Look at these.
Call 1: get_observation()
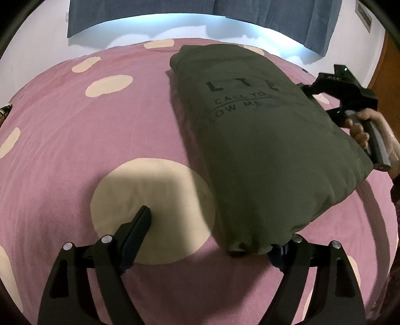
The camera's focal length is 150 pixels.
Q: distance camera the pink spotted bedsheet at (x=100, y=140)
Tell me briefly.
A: The camera is 153 mm from the pink spotted bedsheet at (x=100, y=140).
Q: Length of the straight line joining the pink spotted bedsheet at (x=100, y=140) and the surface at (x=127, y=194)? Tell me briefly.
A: Around 82 mm.
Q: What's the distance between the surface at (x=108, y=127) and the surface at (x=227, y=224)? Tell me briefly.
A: 173 mm
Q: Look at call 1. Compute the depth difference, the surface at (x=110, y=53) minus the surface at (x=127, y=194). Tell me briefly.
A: by 235 mm
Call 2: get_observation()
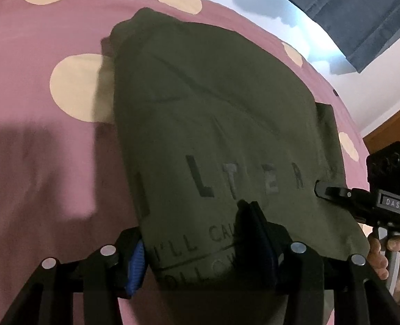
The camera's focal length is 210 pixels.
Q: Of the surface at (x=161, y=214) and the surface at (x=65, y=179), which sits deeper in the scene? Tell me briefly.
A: The farther one is the surface at (x=65, y=179).
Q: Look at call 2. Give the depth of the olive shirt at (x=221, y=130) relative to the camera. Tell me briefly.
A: It's 135 mm away.
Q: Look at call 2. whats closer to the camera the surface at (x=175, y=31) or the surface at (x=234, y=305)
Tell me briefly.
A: The surface at (x=234, y=305) is in front.
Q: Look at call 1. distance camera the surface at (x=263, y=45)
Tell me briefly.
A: 685 mm or so.
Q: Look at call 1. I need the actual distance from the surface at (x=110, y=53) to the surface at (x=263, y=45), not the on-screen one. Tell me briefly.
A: Around 865 mm.
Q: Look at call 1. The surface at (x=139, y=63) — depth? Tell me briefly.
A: Looks like 294 mm.
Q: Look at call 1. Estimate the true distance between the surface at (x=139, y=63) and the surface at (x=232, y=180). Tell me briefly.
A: Estimated: 368 mm.
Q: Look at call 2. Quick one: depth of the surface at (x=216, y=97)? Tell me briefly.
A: I'd estimate 149 mm.
